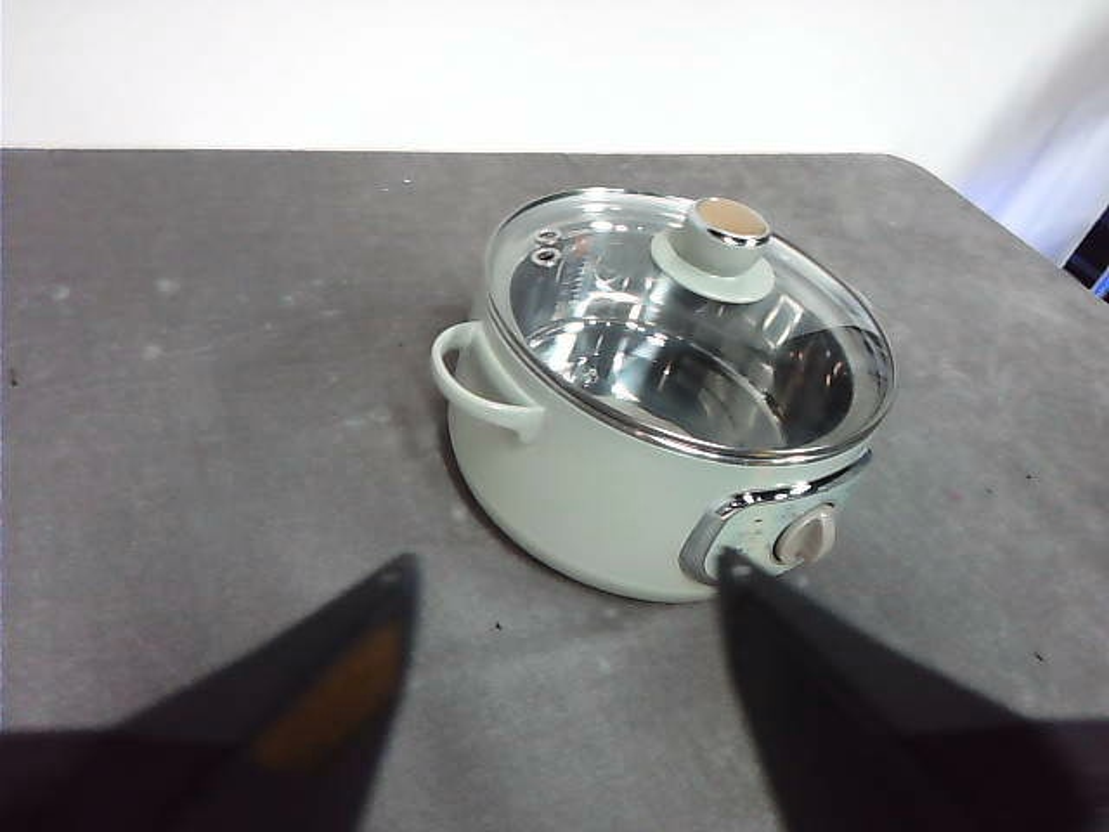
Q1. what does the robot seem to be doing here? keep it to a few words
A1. approaching an electric cooking pot

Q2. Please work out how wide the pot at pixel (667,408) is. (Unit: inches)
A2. approx. 8.3 in

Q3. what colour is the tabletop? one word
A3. grey

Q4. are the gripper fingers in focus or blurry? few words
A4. blurry, out of focus

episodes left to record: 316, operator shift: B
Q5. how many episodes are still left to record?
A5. There are 316 episodes left to record.

